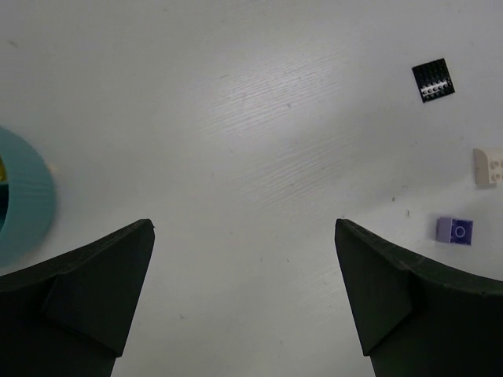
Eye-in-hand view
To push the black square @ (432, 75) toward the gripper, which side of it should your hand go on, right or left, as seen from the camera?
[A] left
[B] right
B
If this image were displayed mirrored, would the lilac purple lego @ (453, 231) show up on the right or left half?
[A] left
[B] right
A
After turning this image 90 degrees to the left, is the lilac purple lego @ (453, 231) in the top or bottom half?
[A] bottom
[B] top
B
